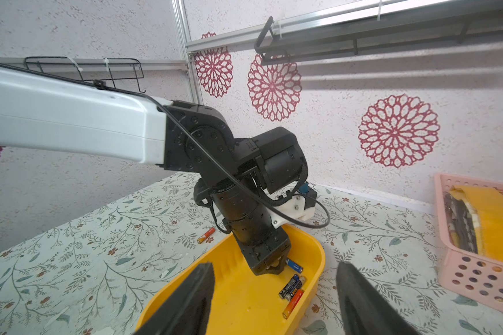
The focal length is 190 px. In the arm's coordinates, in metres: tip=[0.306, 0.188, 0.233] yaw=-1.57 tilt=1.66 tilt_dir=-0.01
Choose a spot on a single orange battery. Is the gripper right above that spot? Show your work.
Single orange battery: pixel (206, 235)
Going straight down, the gripper lands: below the image
Offset right in the image ≈ -0.175 m
Offset up in the image ≈ 0.287 m
Image right, in the arm's axes = (cos(yaw), sin(yaw)) = (cos(-1.57), sin(-1.57)) = (0.001, -1.000)
Image up, in the arm's axes = (-sin(yaw), cos(yaw)) = (1.000, 0.001)
Move = offset right × image right + offset up × image up = -0.175 × (0.001, -1.000) + 0.287 × (1.000, 0.001) = (0.287, 0.175) m
New position = tip + move = (0.306, 0.188) + (0.287, 0.175) = (0.593, 0.363) m
Distance to move = √(0.287² + 0.175²) = 0.336 m
Lined up (within 0.02 m)? 0.336 ≥ 0.02, so no
